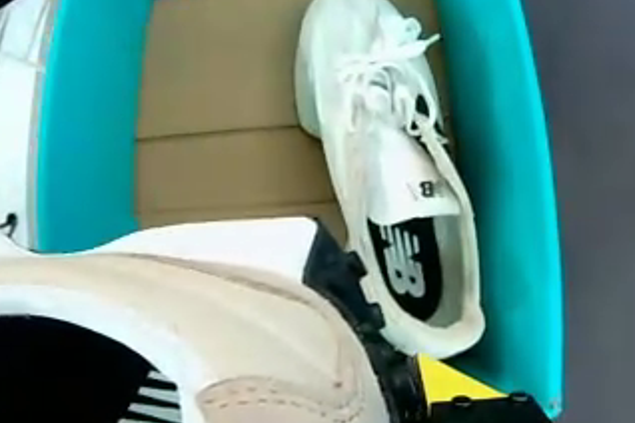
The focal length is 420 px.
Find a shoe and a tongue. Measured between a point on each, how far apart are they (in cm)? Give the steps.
Shoe: at (366, 80), depth ≈ 26.8 cm
Tongue: at (406, 184), depth ≈ 24.5 cm
Offset across the image ≈ 7.2 cm
Depth offset = 26.8 - 24.5 = 2.3 cm
Total distance = sqrt(offset across the image^2 + depth offset^2) = sqrt(7.2^2 + 2.3^2) = 7.6 cm
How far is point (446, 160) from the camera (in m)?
0.255
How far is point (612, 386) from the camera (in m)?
0.375
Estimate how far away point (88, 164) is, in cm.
23.8
